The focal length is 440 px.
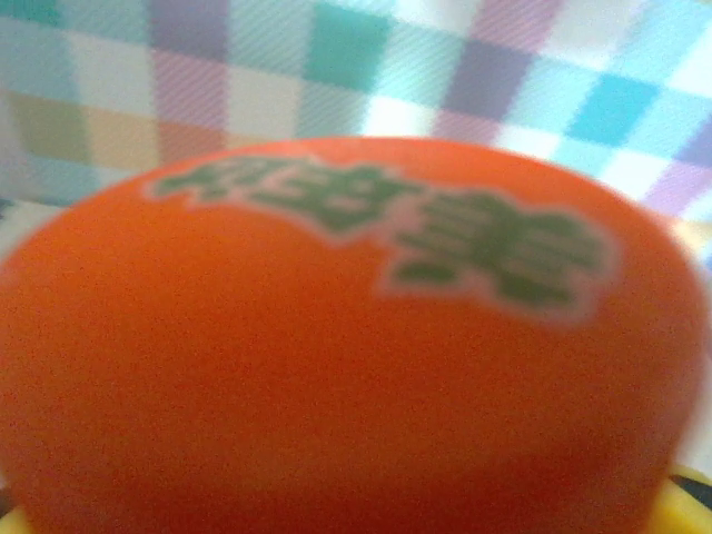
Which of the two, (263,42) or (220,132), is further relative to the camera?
(220,132)

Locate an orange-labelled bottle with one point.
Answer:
(334, 368)

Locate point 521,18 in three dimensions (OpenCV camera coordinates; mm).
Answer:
(190, -277, 478)

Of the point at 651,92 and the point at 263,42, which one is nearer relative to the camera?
the point at 263,42

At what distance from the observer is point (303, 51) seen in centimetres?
49.9

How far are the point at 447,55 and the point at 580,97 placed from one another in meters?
0.183

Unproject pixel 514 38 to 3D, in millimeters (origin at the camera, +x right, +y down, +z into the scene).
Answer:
(188, -262, 493)

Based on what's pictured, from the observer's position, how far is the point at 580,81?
530mm

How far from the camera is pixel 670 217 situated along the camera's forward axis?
686 mm

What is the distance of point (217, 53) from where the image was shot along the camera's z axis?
498 mm

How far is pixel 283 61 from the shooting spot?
0.506 m

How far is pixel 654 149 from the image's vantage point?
0.600 meters

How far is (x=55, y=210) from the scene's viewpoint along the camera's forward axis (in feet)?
2.063

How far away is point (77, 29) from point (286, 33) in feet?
0.754

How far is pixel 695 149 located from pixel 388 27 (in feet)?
1.527

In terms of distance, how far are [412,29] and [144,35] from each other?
0.981 feet

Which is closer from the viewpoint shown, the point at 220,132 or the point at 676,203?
the point at 220,132

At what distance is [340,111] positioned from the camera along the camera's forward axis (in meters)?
0.551
